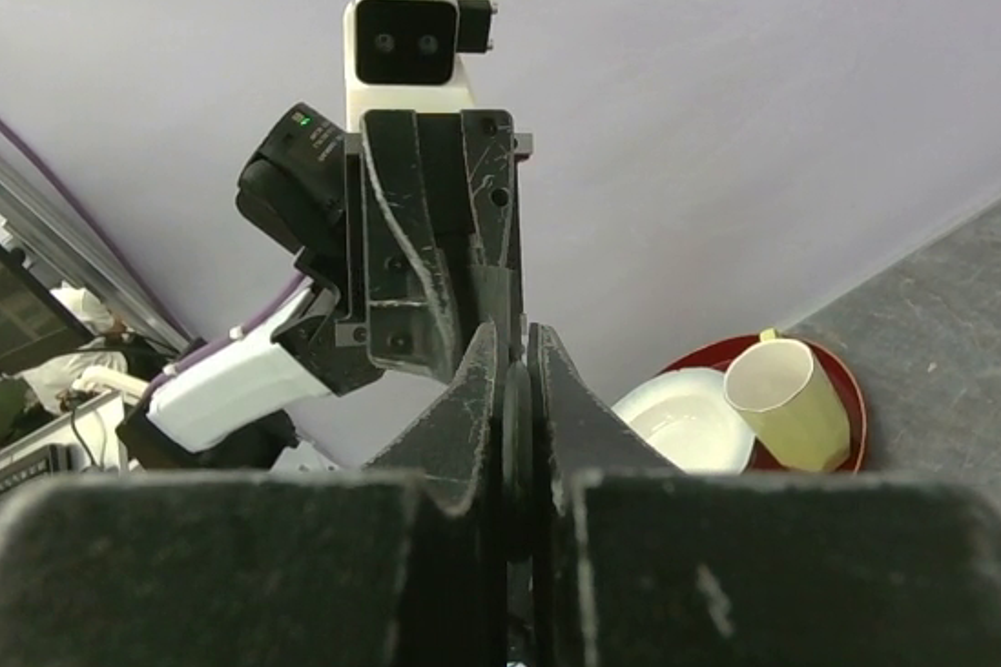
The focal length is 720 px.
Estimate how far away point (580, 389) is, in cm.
10.6
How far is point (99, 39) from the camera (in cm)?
69.9
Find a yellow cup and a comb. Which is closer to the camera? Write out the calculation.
Yellow cup: pixel (792, 403), depth ~ 57.9 cm
Comb: pixel (516, 430), depth ~ 9.1 cm
Comparison: 9.1 < 57.9
Closer to the camera: comb
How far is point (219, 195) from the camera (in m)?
0.782
